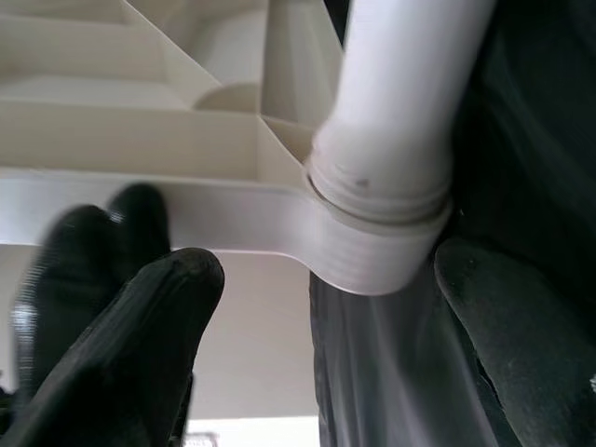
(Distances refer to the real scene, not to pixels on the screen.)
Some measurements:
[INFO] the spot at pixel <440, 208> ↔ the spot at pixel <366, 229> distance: 2.1 centimetres
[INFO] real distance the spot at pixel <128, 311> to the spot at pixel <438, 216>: 7.8 centimetres
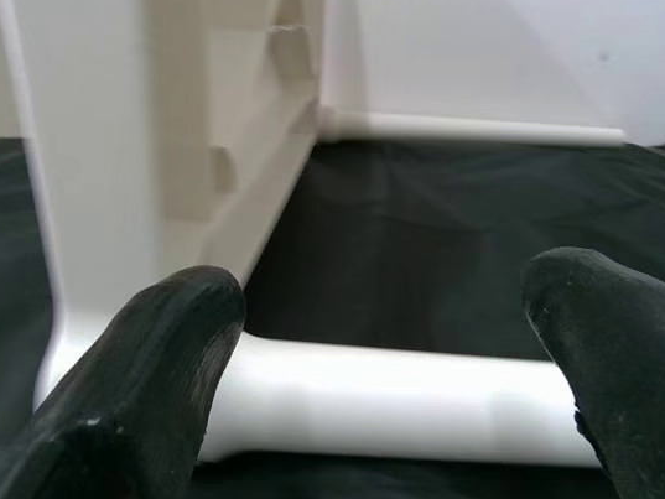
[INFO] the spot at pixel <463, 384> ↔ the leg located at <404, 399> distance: 2.1 centimetres
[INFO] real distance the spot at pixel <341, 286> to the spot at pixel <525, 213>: 18.5 centimetres
